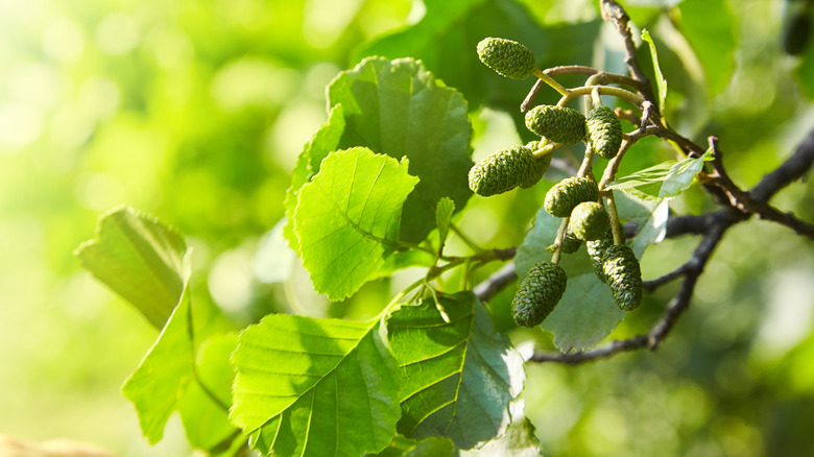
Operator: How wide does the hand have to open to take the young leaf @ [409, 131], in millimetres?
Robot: roughly 47 millimetres
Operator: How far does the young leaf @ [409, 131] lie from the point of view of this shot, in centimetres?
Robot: roughly 24.6 centimetres
